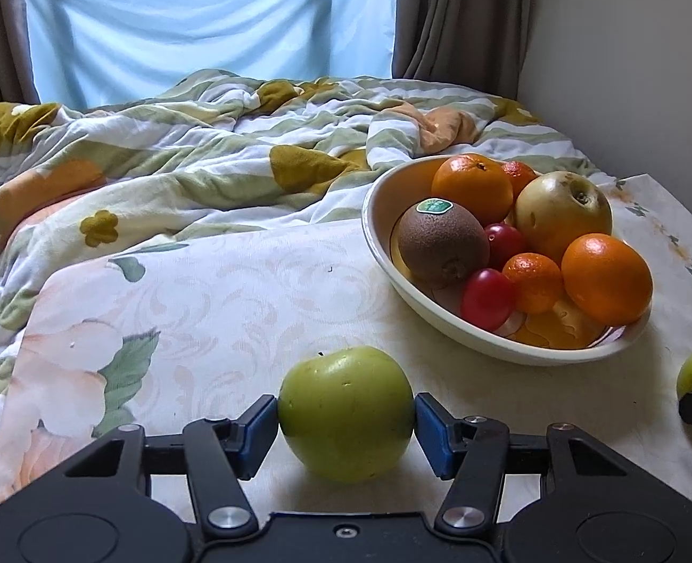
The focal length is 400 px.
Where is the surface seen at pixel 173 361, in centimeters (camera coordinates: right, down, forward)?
(-9.2, 4.1, 19.4)

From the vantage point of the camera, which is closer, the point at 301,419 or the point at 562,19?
the point at 301,419

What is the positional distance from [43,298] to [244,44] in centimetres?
126.6

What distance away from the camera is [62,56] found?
952 mm

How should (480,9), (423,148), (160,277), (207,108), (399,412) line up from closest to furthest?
(399,412) < (160,277) < (423,148) < (207,108) < (480,9)

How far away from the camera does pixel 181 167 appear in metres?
0.672

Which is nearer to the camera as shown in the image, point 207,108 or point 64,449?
point 64,449

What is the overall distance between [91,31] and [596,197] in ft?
4.894

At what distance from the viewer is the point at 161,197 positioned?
22.56 inches

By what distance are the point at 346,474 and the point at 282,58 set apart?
142.0 cm

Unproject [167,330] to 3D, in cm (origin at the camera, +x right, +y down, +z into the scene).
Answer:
(-10.1, 2.6, 20.8)

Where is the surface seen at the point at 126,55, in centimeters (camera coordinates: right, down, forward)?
(-74.6, -79.5, 105.4)

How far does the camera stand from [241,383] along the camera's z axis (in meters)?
0.187

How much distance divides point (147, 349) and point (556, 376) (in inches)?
8.95

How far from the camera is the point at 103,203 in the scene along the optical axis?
0.546m

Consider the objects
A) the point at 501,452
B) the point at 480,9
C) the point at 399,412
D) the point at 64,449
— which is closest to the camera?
the point at 501,452

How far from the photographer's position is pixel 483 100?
98.8 centimetres

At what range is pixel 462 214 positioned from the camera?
0.218m

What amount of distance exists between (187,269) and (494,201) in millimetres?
205

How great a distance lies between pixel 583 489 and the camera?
2.34 inches

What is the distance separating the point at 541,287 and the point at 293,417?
0.150 m

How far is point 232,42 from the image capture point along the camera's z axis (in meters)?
1.150

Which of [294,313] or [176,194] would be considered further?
[176,194]
